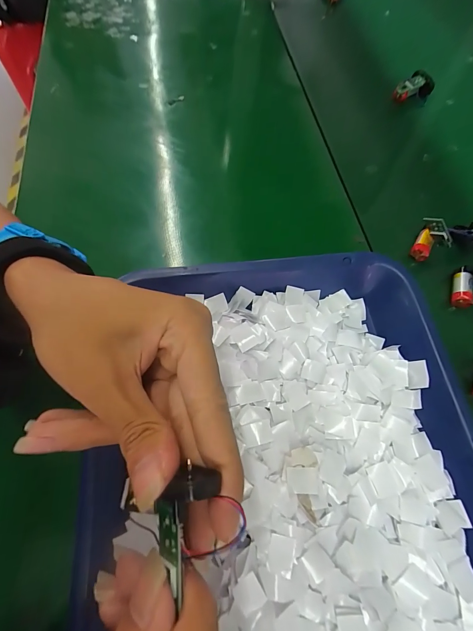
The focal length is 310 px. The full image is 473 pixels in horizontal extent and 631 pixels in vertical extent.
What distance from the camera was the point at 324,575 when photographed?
177 mm

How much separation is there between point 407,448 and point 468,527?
5.1 cm

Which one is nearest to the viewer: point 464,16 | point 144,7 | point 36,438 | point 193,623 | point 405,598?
point 193,623

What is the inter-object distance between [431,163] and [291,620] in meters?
1.063

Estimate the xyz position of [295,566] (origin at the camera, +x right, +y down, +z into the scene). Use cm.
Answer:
(3.5, 15.0, 18.3)

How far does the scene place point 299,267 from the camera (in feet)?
0.830

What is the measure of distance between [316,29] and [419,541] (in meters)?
0.783

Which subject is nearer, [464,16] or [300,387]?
[300,387]

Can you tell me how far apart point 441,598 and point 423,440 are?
3.39 inches

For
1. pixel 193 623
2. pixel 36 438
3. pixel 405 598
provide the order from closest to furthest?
pixel 193 623
pixel 36 438
pixel 405 598

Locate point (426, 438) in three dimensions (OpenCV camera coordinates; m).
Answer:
(0.133, 0.086, 0.213)

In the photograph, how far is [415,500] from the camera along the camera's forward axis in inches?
7.79

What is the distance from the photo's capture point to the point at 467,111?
0.779 meters

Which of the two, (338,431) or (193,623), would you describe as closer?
(193,623)

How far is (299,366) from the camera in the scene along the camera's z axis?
228 mm

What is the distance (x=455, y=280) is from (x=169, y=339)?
0.269 meters

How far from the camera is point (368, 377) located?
229 mm

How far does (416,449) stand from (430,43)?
2.691 feet

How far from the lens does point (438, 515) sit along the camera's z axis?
0.653ft

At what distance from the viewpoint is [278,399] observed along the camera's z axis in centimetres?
22.1

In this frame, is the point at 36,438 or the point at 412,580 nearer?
the point at 36,438

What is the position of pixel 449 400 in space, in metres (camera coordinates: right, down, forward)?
(0.144, 0.057, 0.206)

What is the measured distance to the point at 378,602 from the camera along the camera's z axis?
0.582 ft
